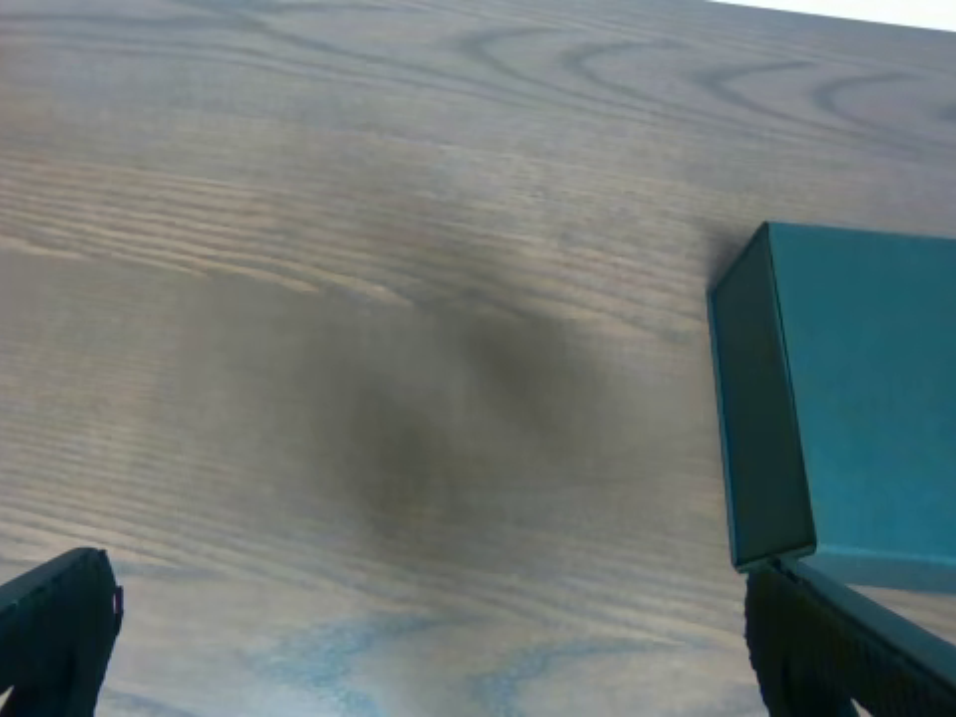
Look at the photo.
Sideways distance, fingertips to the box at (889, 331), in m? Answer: 0.232 m to the right, roughly.
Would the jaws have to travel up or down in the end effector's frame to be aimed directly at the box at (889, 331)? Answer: The gripper should go down.
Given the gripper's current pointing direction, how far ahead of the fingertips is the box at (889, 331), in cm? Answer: Approximately 23.1 cm.
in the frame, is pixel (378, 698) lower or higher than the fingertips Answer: Pixel (378, 698) is lower in the frame.
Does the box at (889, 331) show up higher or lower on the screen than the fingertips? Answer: In the frame, the box at (889, 331) appears higher than the fingertips.
